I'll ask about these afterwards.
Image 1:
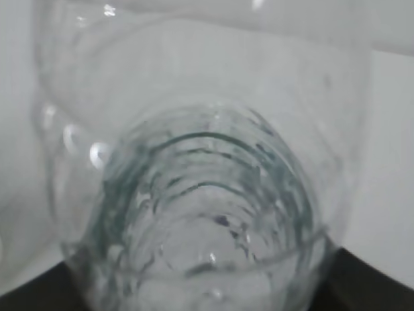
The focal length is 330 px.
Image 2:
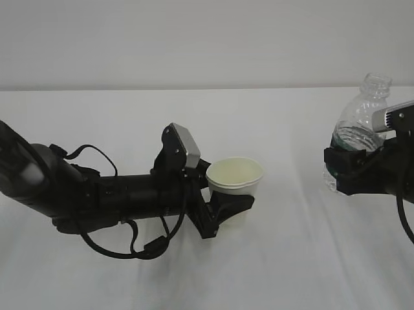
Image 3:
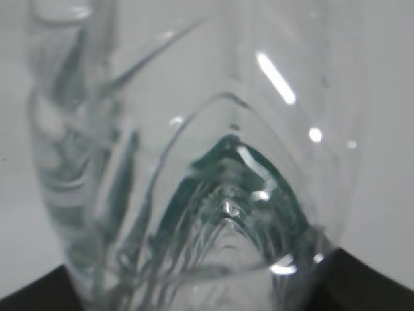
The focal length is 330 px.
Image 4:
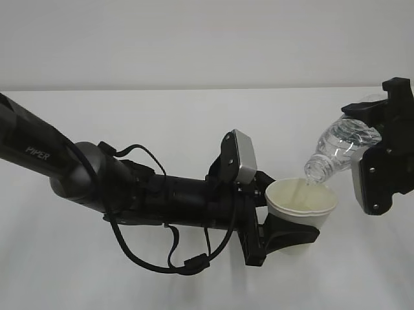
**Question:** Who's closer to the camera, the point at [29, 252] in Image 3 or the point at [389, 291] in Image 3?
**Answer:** point at [389, 291] in Image 3

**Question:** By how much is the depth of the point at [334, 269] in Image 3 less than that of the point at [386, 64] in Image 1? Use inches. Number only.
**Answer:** 12.6

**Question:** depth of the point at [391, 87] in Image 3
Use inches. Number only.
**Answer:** 14.7

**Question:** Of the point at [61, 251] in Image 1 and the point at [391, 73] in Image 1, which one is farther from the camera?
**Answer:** point at [391, 73] in Image 1

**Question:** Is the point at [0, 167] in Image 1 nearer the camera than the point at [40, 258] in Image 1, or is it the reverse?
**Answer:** point at [40, 258] in Image 1

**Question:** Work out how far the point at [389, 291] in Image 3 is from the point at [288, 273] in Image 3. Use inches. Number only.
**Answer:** 1.4

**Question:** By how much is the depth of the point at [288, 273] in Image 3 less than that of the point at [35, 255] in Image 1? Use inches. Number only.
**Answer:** 5.9

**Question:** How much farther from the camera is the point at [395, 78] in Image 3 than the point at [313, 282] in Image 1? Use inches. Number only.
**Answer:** 11.7

